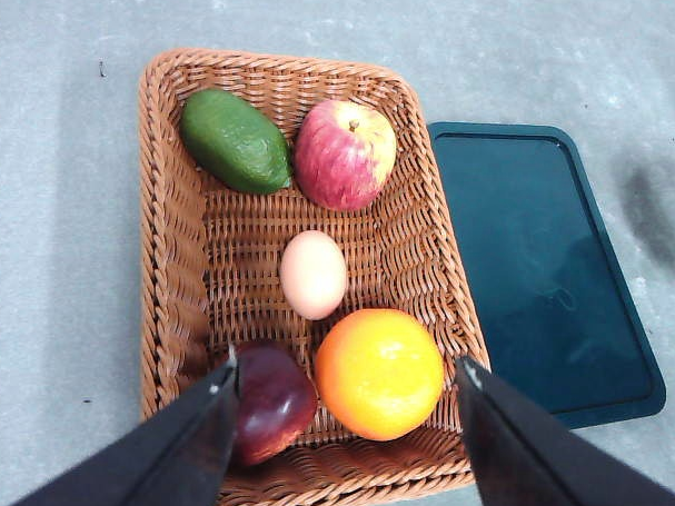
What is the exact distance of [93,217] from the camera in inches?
13.94

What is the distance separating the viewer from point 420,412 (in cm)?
28.5

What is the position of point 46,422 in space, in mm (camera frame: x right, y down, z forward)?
(-168, 98, 299)

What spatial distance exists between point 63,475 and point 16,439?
264 millimetres

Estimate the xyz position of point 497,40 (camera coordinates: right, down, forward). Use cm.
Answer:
(17.1, -22.8, 53.8)

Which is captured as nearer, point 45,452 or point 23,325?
point 45,452

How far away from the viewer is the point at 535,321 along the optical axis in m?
0.402

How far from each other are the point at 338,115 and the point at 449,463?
228 mm

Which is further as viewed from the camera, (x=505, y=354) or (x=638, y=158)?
(x=638, y=158)

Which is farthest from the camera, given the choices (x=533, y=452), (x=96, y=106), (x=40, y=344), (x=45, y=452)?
(x=96, y=106)

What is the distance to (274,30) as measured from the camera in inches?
18.28

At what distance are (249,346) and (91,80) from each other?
0.846 feet

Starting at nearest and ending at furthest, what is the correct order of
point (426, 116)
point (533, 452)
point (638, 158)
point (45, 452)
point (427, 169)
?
1. point (533, 452)
2. point (45, 452)
3. point (427, 169)
4. point (426, 116)
5. point (638, 158)

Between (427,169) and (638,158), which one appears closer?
(427,169)

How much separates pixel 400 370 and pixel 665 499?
0.218 metres

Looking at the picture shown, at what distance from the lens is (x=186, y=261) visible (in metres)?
0.320

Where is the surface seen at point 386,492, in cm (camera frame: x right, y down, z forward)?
(2.6, 12.5, 26.5)

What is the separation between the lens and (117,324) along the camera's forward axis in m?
0.330

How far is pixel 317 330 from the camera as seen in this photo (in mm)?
348

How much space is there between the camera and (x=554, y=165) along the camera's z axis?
0.478 metres

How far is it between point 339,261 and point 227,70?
157 millimetres

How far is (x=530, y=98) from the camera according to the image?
51.4 cm

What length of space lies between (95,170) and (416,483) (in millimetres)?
298
